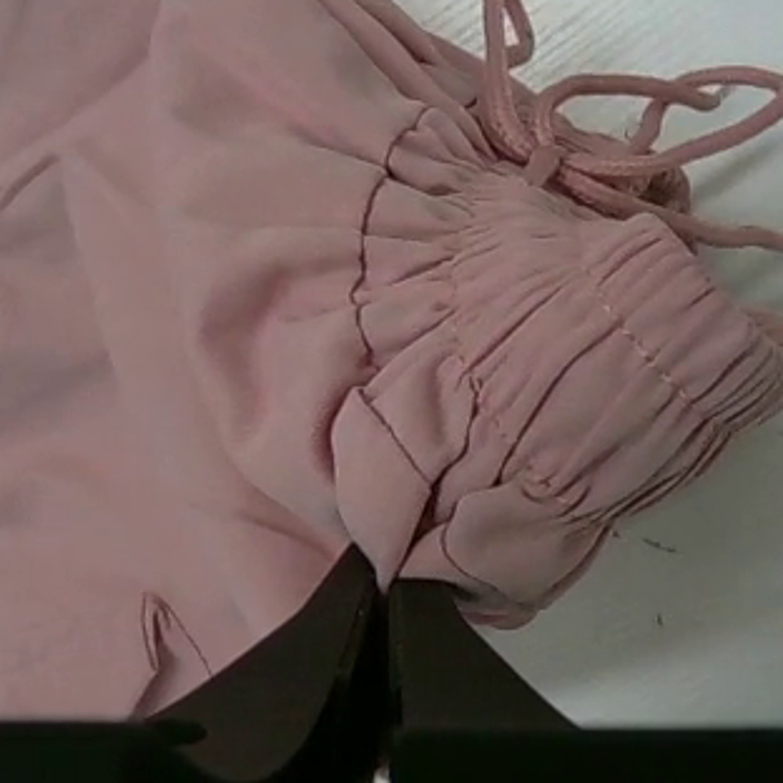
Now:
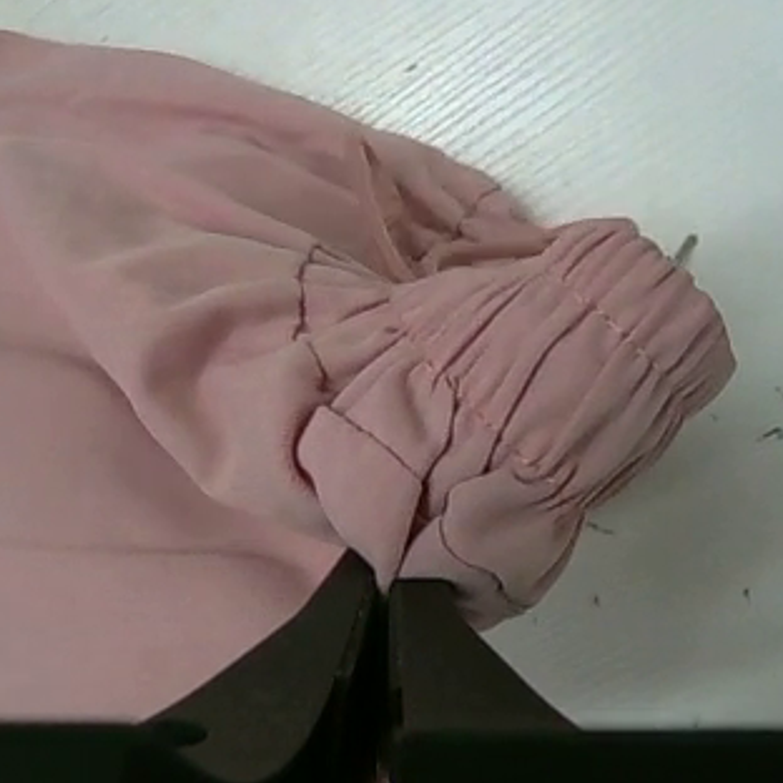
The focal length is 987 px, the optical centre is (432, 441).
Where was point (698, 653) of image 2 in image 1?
[765, 673]
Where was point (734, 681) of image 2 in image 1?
out of view
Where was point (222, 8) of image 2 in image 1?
hidden
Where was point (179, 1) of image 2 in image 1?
out of view
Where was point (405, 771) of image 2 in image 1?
on the gripper
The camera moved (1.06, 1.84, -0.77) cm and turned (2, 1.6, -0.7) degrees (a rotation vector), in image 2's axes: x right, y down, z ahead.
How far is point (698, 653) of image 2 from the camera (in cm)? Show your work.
Same point in image 1: (765, 673)
Lens distortion: small
Corrected for the turn = (765, 673) rotated by (-2, -1.6, 0.7) degrees = (734, 711)
Disparity in y = 711 - 653 = 58 px
Pixels from centre = 711 - 441 = 270 px
Depth = (focal length * move down - pixels from centre * move ahead) / disparity = (987 * 1.84 - 270 * (-0.77)) / 58 = (1816.08 - (-207.9)) / 58 = 2023.98 / 58 = 34.9 cm
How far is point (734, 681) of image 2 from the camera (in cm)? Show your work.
Same point in image 1: out of view, so can't triangulate
Depth by eye ≈ 33.9 cm
